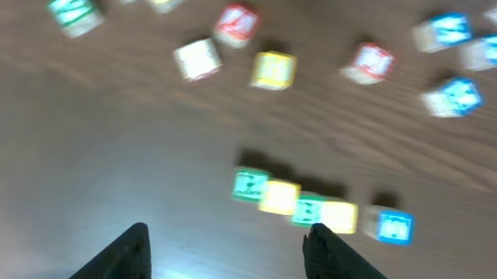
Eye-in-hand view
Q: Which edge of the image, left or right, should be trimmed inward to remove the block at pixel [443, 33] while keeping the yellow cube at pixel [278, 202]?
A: Right
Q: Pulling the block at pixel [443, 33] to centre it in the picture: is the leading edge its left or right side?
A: Left
